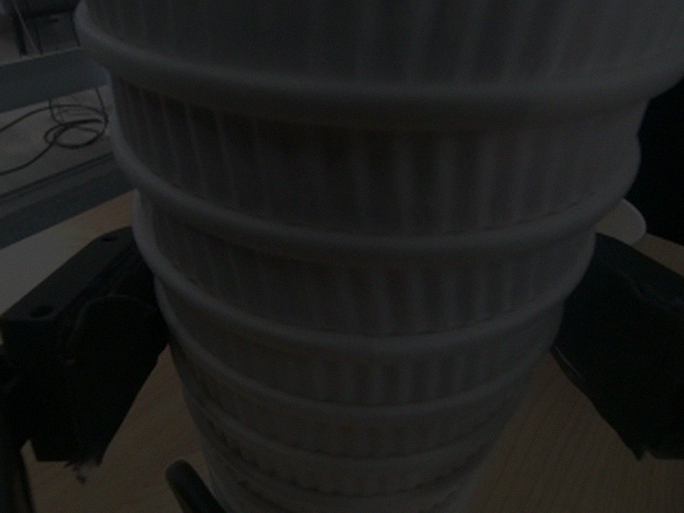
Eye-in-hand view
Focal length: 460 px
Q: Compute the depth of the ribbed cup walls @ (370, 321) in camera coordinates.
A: Maybe 5.5 cm.
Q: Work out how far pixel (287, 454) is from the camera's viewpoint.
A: Approximately 7.3 cm.
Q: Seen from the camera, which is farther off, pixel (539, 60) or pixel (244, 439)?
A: Pixel (244, 439) sits farther back.
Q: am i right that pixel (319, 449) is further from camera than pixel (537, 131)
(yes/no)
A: yes
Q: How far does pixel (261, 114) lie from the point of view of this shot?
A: 4.1 cm or so.
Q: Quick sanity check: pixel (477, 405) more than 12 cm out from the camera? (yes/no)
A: no
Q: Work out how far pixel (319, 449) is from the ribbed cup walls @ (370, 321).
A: ~3.0 cm
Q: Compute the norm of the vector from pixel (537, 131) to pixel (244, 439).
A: I'd say 6.2 cm.
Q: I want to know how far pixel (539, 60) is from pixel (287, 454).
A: roughly 6.4 cm
